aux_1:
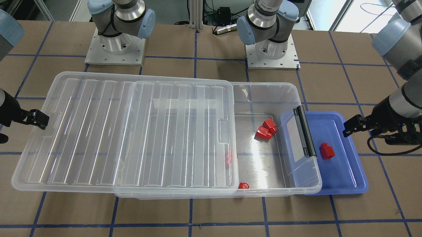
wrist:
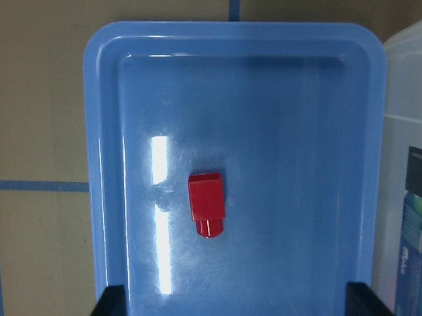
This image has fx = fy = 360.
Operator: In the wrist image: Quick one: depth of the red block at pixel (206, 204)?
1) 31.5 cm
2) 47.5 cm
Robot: 1
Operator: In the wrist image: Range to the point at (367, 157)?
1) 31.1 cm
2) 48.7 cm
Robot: 1
